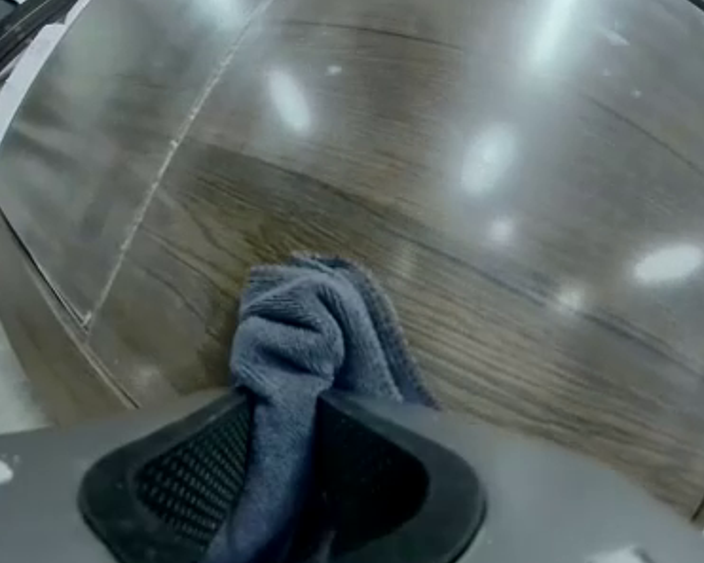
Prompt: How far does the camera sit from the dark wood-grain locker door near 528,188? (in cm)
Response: It's about 11.2 centimeters away.

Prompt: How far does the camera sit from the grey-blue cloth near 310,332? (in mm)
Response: That's 104 millimeters.

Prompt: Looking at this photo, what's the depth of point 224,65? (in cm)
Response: The camera is 13.9 centimeters from point 224,65.

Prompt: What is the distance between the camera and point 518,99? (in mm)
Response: Approximately 116 millimeters.

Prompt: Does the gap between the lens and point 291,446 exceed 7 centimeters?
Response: Yes

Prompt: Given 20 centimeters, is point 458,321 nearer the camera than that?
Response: Yes

